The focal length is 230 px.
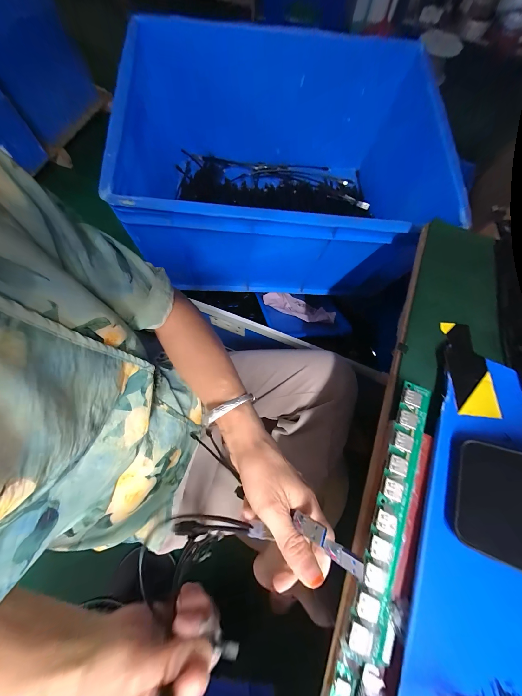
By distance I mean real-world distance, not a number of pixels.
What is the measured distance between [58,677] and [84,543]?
0.164m

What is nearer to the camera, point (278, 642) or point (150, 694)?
point (150, 694)

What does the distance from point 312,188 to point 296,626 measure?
1031 millimetres

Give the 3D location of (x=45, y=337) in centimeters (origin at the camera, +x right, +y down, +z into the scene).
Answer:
(-14.3, -0.7, 15.3)

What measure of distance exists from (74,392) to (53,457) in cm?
4.5

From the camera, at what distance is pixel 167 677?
0.558 ft

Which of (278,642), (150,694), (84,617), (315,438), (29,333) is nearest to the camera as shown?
(29,333)

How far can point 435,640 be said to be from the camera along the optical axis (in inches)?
6.19

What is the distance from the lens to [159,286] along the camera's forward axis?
0.252m

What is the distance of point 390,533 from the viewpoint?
0.175 m

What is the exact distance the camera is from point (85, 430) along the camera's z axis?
189mm

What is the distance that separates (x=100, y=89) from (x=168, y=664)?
2232 millimetres

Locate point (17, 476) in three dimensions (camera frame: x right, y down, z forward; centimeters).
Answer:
(-14.4, 7.7, 13.7)

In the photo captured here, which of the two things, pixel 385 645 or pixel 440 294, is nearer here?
pixel 385 645

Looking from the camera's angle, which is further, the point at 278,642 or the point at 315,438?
the point at 278,642

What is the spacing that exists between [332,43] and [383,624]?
76.9 cm

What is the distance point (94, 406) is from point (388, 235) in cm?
43.6

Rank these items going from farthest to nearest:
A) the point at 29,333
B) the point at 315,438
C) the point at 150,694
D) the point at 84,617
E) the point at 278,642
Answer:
the point at 278,642 > the point at 315,438 > the point at 84,617 > the point at 150,694 > the point at 29,333

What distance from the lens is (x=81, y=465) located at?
0.227m

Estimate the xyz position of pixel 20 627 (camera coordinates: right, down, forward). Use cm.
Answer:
(-21.2, 24.7, 20.3)

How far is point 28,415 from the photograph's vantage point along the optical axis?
0.144 metres

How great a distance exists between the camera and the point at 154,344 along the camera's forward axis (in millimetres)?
365

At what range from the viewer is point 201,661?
0.175 metres
